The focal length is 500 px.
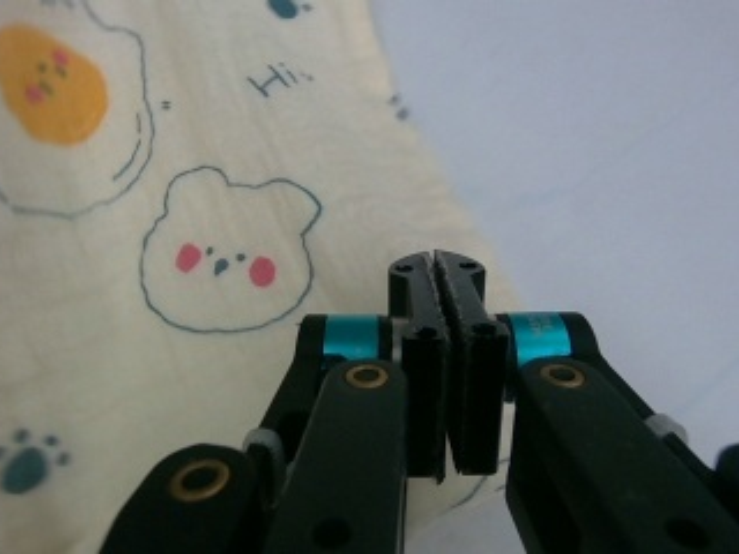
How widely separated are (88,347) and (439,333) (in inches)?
4.42

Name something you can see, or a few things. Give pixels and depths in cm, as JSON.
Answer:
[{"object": "cloth", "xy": [65, 231], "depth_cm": 15.9}]

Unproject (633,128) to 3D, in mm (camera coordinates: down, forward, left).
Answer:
(-55, 183, -98)

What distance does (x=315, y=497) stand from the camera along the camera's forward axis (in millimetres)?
50

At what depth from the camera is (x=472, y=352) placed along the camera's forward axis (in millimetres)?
76

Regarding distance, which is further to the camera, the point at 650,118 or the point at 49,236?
the point at 650,118

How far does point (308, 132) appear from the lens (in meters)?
0.178

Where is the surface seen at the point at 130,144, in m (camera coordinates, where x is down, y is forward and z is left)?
(-0.046, 0.174, 0.082)

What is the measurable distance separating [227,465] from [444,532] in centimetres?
8.7

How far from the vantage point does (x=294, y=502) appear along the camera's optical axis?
49 mm

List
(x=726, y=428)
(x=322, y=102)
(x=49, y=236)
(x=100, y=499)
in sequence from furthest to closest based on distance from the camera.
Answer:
(x=322, y=102) → (x=49, y=236) → (x=726, y=428) → (x=100, y=499)

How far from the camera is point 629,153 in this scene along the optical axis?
0.178 meters

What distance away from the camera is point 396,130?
180 millimetres

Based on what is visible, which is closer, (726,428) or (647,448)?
(647,448)

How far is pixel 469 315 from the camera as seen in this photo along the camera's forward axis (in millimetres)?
81

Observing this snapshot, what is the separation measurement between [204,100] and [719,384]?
0.192 metres

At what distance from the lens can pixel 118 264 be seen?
155 millimetres

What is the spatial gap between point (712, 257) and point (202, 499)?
0.171 metres
